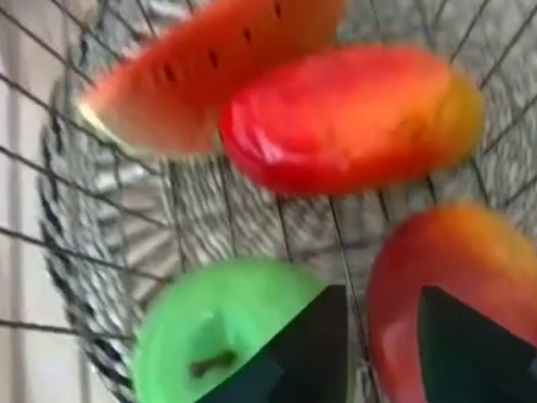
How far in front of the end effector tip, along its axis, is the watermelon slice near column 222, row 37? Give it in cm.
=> 12.4 centimetres along the approach axis.
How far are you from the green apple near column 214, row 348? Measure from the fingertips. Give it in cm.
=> About 8.4 centimetres straight-line.
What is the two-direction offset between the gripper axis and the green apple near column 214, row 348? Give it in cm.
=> To line the gripper up with the green apple near column 214, row 348 in its own frame, it should move 5.1 centimetres left and 4.4 centimetres down.
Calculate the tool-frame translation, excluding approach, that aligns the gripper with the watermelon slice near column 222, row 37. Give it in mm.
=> Move the gripper 57 millimetres left and 53 millimetres up.
